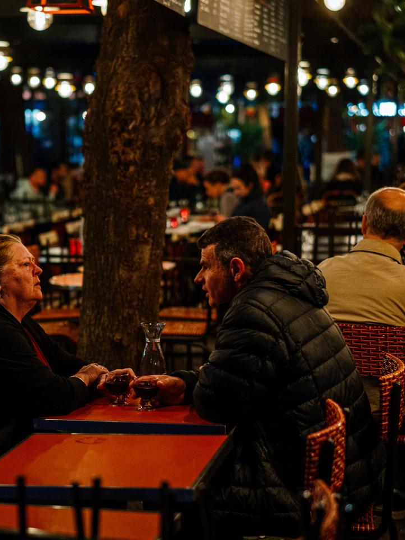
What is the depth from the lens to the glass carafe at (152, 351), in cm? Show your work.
Edge pixels: (152, 321), (152, 374)
Real size across the line of sight ~ 20.1 cm
Size in the image = 374 - 321 = 53 px
Focal length ~ 950 px
Distance from the camera = focal length * real size / size in the image = 950 * 20.1 / 53 = 360.3 cm
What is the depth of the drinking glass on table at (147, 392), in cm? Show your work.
Edge pixels: (145, 375), (145, 410)
Real size across the line of sight ~ 12.6 cm
Size in the image = 410 - 375 = 35 px
Distance from the camera = focal length * real size / size in the image = 950 * 12.6 / 35 = 342.0 cm
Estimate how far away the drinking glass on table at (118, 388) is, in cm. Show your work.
Edge pixels: (118, 371), (118, 405)
Real size across the line of sight ~ 13.0 cm
Size in the image = 405 - 371 = 34 px
Distance from the camera = focal length * real size / size in the image = 950 * 13.0 / 34 = 363.2 cm
